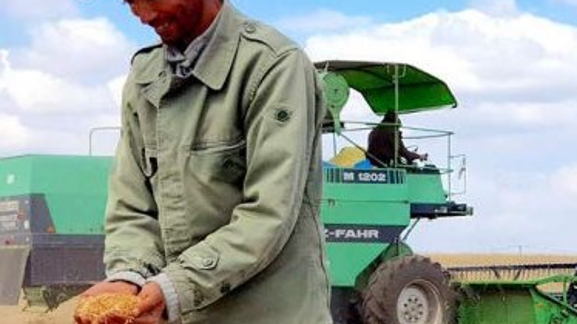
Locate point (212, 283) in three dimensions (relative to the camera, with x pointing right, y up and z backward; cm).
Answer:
(-15, -25, -310)

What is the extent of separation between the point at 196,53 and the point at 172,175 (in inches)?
10.6

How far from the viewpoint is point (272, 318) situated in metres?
3.26

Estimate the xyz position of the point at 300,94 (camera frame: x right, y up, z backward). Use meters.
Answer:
(0.02, 0.14, -3.25)

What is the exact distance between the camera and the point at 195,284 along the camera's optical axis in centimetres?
309

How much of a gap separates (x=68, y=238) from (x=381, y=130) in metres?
3.55

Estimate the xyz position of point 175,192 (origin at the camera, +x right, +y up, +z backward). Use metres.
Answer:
(-0.25, -0.07, -3.33)

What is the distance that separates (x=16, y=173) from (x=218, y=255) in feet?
44.7

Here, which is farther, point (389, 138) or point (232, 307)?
point (389, 138)

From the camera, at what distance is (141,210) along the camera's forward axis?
349 centimetres

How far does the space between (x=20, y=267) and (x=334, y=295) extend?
332 cm

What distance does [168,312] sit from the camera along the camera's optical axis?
10.0 ft

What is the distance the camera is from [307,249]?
3311mm

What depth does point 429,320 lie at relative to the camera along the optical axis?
1645 cm

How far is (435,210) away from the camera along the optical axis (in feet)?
54.8

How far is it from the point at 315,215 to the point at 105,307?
60 centimetres

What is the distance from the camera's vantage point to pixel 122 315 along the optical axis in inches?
116

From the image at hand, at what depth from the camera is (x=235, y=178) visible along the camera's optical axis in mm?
3296

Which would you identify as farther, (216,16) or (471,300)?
(471,300)

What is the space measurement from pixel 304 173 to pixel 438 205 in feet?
44.5
